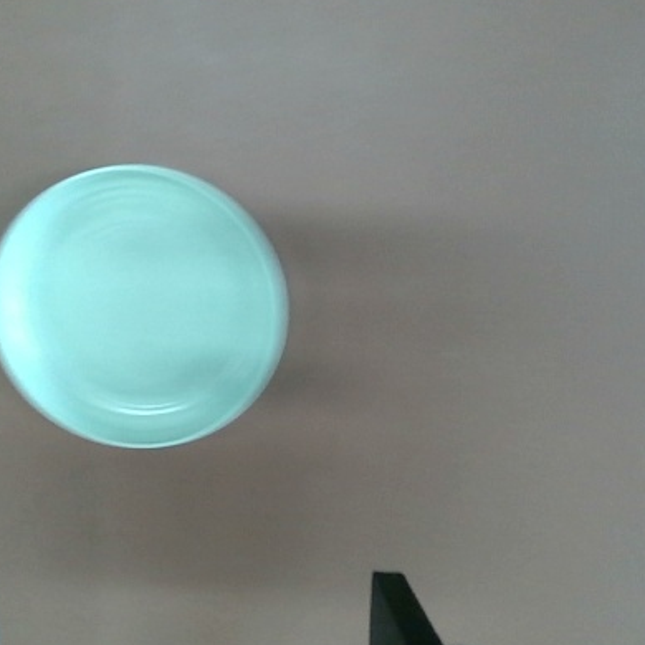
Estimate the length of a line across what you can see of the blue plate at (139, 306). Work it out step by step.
True span ≈ 19.7 cm
Edge pixels: (137, 166), (137, 447)
Apparent span = 447 - 166 = 281 px
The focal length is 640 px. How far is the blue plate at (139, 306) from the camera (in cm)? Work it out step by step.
Distance = focal length · true span / apparent span = 640 · 19.7 / 281 = 44.9 cm
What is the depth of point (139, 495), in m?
0.506
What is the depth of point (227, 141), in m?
0.420
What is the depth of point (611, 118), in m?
0.408
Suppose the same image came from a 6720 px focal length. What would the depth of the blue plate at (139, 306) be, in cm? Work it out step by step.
Distance = focal length · true span / apparent span = 6720 · 19.7 / 281 = 471.1 cm
